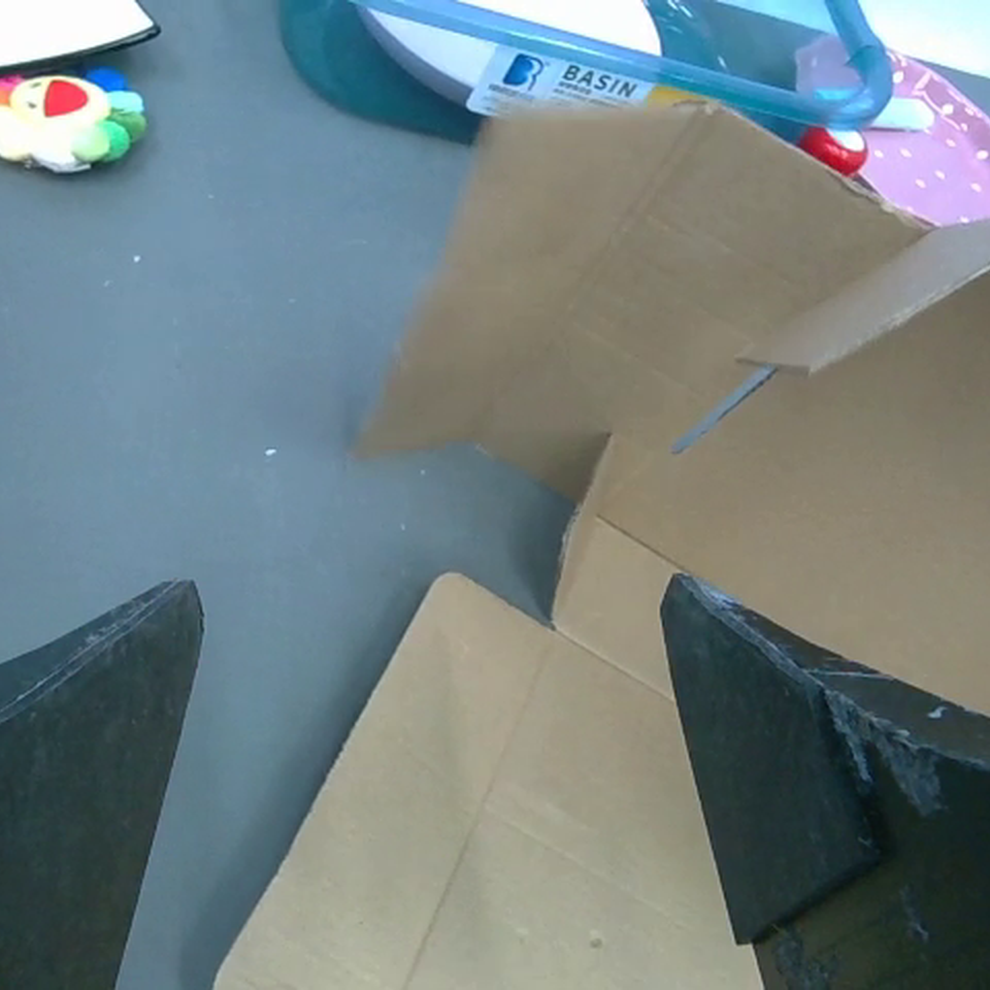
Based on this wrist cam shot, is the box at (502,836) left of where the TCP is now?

no

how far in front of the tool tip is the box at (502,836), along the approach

8 mm.

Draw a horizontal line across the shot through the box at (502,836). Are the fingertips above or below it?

Above.

